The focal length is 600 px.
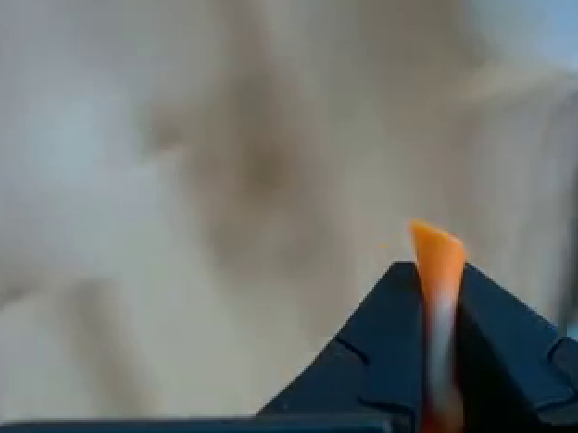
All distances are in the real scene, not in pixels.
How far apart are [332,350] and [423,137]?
0.211 metres

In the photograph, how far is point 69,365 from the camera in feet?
0.902

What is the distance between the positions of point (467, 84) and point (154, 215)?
0.149 m

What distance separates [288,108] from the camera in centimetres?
26.1

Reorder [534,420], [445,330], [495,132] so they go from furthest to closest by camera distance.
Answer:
[495,132] > [445,330] > [534,420]

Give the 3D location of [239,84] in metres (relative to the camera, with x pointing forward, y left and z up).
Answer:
(0.258, 0.020, 0.056)

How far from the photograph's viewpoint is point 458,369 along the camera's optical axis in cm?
8.4

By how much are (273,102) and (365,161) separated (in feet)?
0.158

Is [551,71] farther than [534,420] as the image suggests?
Yes

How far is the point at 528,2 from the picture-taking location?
0.256 m

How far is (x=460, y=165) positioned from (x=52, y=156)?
173 mm

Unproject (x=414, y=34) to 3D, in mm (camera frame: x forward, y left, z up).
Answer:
(259, -55, 81)

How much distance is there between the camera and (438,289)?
0.293ft

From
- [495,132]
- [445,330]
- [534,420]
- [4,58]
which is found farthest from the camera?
[495,132]

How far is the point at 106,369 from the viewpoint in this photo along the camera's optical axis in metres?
0.277

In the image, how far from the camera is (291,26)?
255 mm

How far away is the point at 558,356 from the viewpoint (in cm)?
6.7

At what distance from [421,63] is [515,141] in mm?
59

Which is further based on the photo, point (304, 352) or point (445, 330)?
point (304, 352)

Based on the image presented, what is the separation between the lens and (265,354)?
0.926 feet

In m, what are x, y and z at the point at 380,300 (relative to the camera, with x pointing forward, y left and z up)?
(0.087, -0.013, -0.012)

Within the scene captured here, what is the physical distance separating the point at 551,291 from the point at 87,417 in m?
0.222
